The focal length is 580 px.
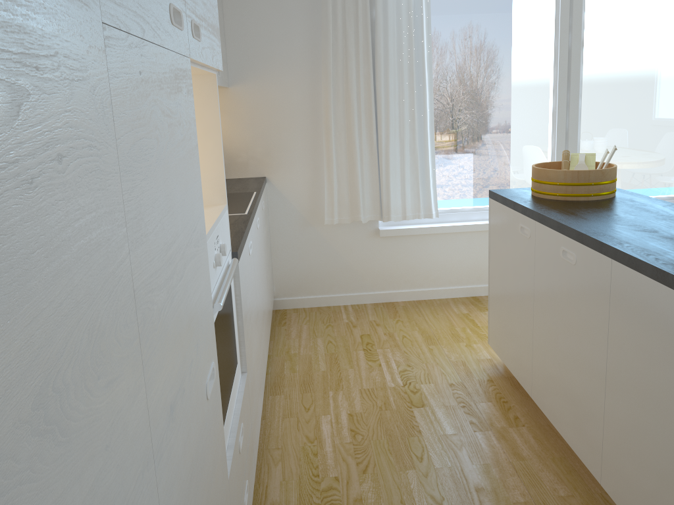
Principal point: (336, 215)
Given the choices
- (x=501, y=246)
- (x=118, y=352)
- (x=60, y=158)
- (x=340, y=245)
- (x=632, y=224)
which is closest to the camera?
(x=60, y=158)

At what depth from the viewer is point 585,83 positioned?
4.07m

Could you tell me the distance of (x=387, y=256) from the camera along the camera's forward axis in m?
4.12

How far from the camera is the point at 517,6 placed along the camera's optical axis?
12.9ft

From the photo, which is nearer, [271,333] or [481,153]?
[271,333]

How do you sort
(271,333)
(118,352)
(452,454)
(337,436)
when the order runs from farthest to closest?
(271,333) > (337,436) > (452,454) > (118,352)

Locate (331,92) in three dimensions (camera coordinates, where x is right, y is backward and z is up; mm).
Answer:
(-36, -3793, 804)

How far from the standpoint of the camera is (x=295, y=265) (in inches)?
161

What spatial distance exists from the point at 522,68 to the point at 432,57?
68 centimetres

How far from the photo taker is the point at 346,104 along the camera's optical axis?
3.83m

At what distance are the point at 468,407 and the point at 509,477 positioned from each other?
522 millimetres

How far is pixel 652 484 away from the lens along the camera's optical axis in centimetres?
170

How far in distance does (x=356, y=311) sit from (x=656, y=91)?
2627mm

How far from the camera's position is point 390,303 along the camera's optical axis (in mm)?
4151

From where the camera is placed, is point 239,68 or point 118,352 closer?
point 118,352

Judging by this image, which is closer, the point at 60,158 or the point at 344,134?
the point at 60,158

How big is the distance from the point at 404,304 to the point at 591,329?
7.06ft

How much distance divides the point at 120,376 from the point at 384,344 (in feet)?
9.49

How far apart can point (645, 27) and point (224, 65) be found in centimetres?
288

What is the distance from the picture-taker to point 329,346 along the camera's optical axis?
3470mm

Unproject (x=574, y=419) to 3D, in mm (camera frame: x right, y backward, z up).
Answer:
(890, -2178, -761)

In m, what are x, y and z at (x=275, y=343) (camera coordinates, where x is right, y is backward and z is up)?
(-0.38, -3.55, -0.78)

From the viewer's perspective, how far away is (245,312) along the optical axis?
2.12 meters
